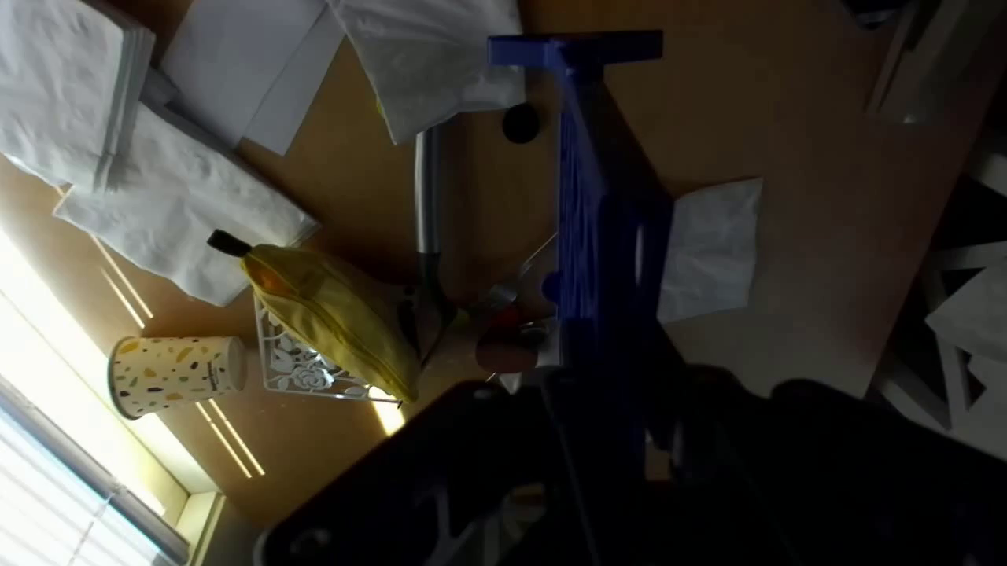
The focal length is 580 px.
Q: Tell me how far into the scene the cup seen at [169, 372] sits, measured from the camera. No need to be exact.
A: Roughly 0.60 m.
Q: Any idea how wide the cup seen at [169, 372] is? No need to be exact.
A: Probably around 0.07 m.
